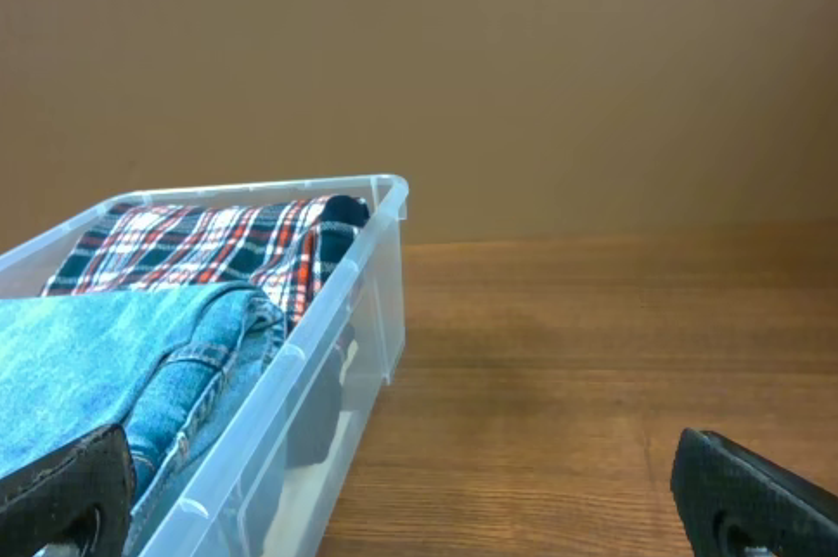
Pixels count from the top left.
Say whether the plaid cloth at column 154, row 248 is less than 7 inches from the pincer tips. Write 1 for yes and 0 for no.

0

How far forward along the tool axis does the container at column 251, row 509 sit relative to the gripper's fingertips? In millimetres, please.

74 millimetres

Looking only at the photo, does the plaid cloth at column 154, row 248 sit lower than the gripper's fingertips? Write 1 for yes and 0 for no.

0

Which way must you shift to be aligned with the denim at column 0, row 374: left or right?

Left

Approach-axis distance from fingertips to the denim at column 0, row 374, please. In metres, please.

0.139 metres

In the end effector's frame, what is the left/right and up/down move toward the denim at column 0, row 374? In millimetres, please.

196 millimetres left, then 91 millimetres down

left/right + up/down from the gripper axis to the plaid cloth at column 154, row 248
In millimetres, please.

190 millimetres left, then 95 millimetres down

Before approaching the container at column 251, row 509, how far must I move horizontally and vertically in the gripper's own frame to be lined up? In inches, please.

2.4 inches left, then 3.9 inches down

